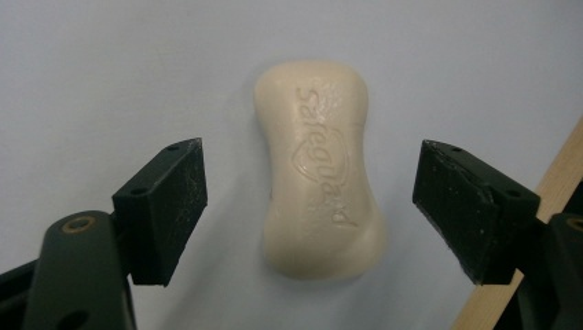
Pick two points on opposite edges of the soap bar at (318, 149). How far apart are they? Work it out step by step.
Actual size ≈ 8.8 cm
Endpoints: (313, 60), (327, 278)
Apparent size = √((327 − 313)² + (278 − 60)²) = 218 px
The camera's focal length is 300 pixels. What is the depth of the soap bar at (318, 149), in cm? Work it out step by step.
Distance = focal length × actual size / apparent size = 300 × 8.8 / 218 = 12.1 cm
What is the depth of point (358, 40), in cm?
16.0
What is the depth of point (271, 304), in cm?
13.2
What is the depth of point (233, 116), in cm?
14.5
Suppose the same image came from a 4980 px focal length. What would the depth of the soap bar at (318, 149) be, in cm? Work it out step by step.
Distance = focal length × actual size / apparent size = 4980 × 8.8 / 218 = 201.0 cm
